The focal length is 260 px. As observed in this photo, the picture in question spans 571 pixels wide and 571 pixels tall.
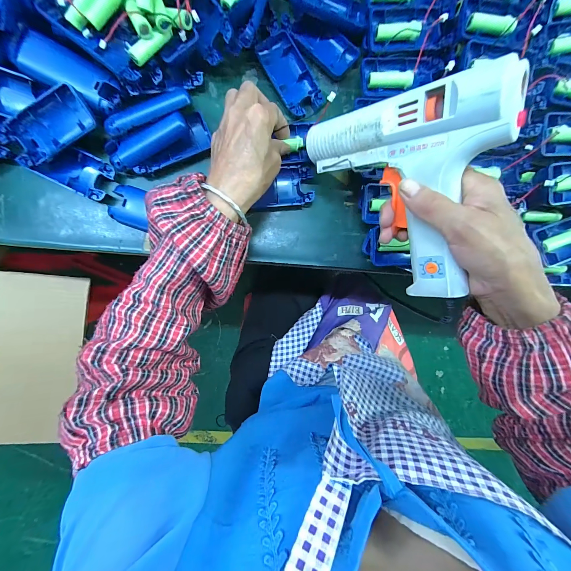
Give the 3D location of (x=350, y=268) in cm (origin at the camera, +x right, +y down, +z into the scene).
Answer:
(7.9, -2.0, 31.8)

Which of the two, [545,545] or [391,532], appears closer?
[545,545]

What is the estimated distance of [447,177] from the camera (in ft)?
0.638

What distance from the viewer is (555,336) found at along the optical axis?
0.626 feet

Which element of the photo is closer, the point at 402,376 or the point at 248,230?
the point at 248,230

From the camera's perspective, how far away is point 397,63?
0.973 ft

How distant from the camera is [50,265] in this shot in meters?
0.766

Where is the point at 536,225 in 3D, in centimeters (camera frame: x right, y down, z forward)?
(31.1, -7.4, 32.5)

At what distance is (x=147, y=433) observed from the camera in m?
0.206

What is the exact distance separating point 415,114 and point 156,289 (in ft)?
0.803

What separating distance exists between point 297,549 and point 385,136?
293mm

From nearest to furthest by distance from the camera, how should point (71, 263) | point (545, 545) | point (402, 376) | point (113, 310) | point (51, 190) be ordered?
point (545, 545) → point (113, 310) → point (51, 190) → point (402, 376) → point (71, 263)

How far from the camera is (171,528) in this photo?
0.170 meters

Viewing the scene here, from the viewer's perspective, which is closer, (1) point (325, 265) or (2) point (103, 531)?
(2) point (103, 531)

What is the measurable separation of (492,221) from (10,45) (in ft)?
1.461

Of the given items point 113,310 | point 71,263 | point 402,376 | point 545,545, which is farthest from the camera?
point 71,263

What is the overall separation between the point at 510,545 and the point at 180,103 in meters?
0.424

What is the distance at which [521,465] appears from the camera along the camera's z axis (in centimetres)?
25.2

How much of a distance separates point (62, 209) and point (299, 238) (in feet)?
0.863

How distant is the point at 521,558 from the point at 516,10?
0.499 m

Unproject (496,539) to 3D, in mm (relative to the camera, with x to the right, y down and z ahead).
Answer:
(121, 146, 152)

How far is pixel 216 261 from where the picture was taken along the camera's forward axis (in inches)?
9.04

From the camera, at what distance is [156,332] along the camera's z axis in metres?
0.230
